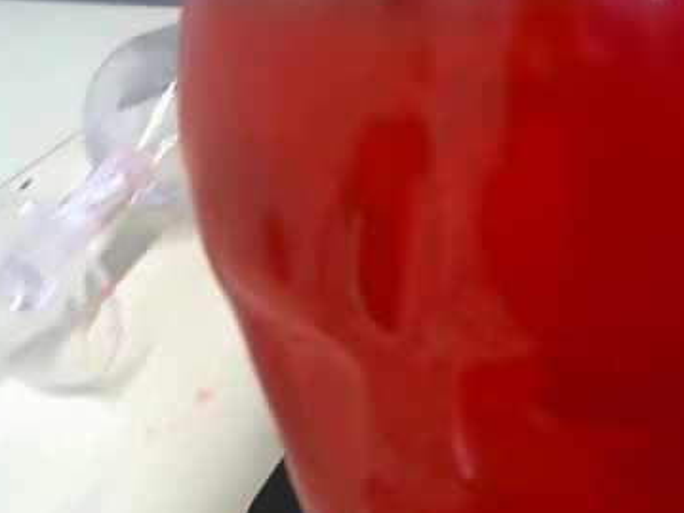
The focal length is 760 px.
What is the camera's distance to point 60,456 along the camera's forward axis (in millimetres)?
254

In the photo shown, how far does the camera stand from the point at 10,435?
26.4 centimetres

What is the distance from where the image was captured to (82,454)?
0.253 meters

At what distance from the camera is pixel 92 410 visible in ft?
0.880

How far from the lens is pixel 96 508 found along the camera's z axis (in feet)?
0.775

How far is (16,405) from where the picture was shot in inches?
10.80

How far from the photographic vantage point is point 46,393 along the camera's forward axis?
0.276 m

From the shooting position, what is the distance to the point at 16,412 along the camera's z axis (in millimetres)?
271

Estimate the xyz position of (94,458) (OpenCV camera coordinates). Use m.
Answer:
(-0.079, 0.066, 0.251)

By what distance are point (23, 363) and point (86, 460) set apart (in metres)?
0.055

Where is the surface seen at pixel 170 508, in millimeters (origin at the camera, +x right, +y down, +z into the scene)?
(-52, 77, 234)
